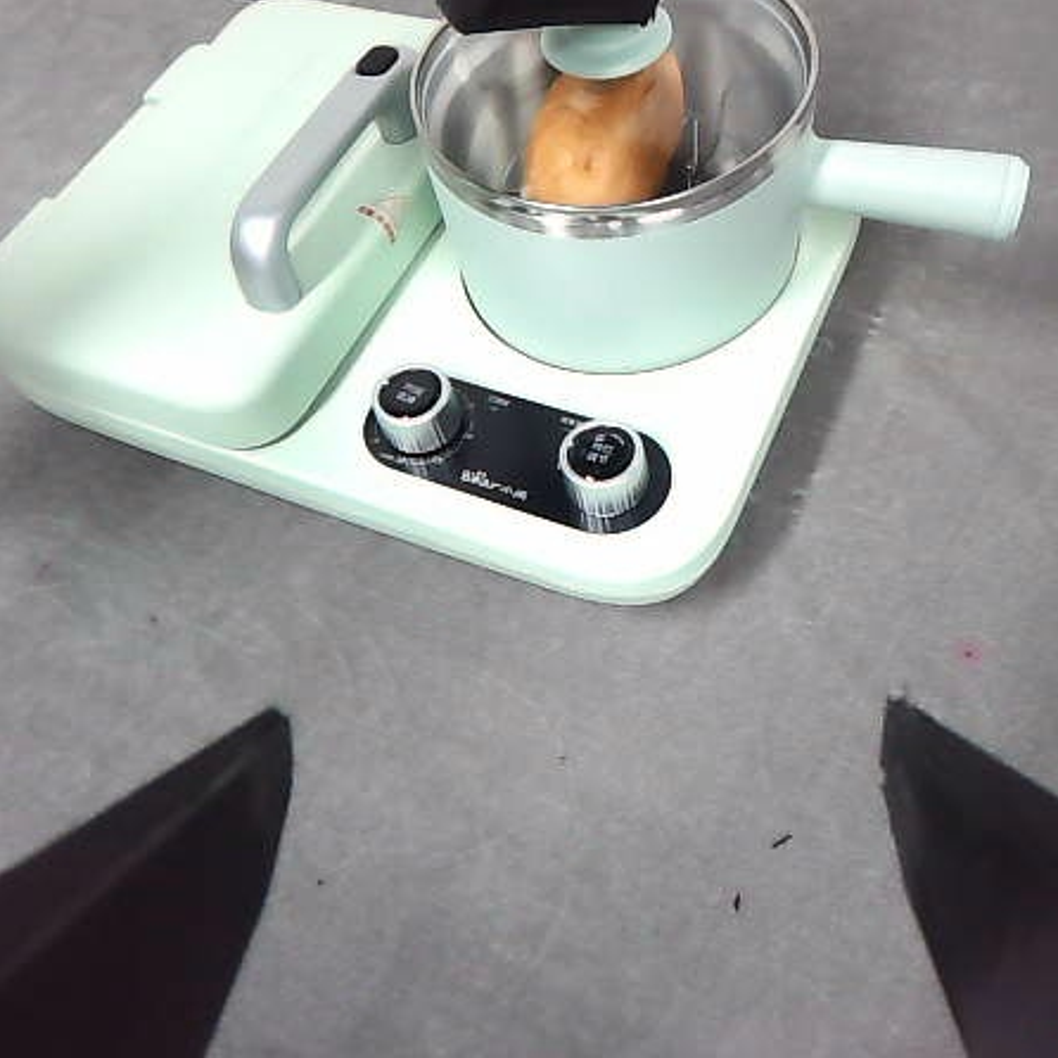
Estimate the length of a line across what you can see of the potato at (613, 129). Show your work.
Physical span ≈ 6.3 cm
Opposite edges: (534, 129), (682, 129)
Apparent span = 682 - 534 = 148 px
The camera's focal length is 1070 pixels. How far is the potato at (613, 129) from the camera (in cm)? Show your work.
Depth = focal length × physical span / apparent span = 1070 × 6.3 / 148 = 45.5 cm
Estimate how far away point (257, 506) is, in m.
0.504
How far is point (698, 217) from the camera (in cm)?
38.7
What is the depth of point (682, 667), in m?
0.432
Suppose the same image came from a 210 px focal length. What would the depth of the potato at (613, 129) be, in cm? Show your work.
Depth = focal length × physical span / apparent span = 210 × 6.3 / 148 = 8.9 cm
